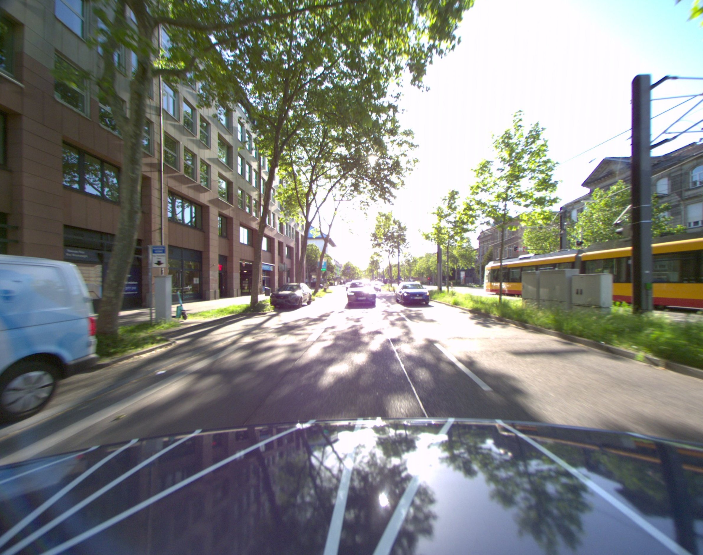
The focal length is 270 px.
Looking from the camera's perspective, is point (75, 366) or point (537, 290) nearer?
point (75, 366)

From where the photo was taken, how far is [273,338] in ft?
27.2

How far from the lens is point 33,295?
3.47m

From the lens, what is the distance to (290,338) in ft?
26.9

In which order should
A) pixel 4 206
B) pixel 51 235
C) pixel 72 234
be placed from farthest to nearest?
pixel 72 234 → pixel 51 235 → pixel 4 206

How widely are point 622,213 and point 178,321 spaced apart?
141ft

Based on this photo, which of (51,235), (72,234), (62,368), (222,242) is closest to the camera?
(62,368)

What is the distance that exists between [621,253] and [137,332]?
20793 mm

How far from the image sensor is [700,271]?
11.6 metres

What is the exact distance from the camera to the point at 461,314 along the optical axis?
10.7 meters

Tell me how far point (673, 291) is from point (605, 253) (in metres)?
3.63

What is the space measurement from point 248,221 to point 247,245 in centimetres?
245

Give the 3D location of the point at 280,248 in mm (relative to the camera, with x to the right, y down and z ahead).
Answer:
(-10274, -4112, 39863)

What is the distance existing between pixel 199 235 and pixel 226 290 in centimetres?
602

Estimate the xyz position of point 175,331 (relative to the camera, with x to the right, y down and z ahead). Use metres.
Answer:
(-5.68, 1.77, 8.87)

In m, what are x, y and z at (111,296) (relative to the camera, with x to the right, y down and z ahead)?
(-5.15, 0.42, 5.97)

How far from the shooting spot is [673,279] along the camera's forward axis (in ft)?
35.8

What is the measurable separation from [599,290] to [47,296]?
12.8 m

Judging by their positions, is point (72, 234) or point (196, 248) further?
point (196, 248)

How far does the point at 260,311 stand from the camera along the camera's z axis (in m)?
13.6

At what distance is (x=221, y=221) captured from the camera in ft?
83.3

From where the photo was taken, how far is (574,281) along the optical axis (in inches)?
373

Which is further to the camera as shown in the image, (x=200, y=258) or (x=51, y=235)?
(x=200, y=258)
